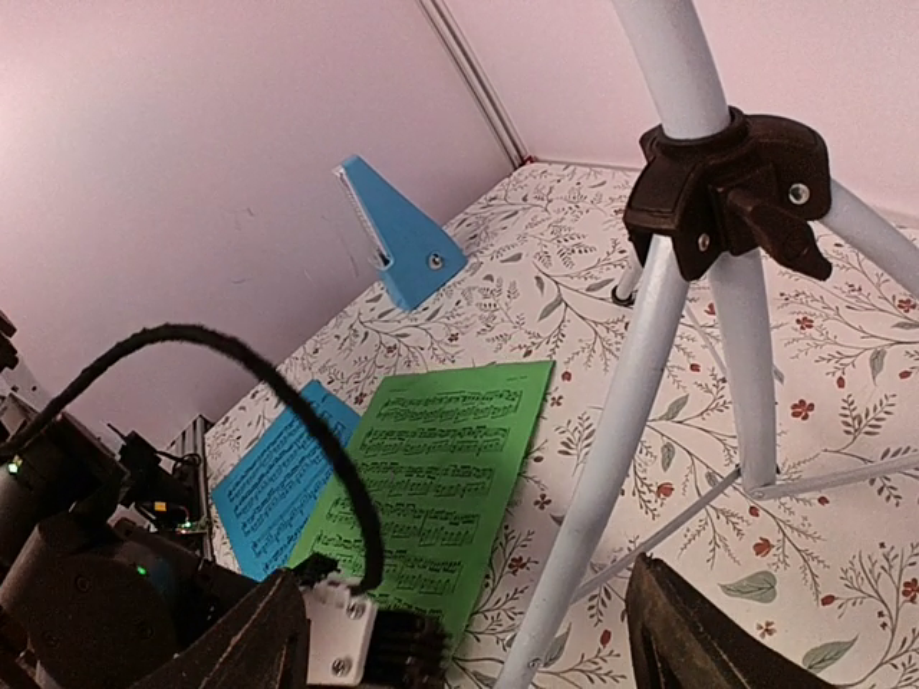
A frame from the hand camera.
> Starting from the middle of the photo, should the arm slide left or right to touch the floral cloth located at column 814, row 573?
right
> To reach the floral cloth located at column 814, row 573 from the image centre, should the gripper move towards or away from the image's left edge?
away from
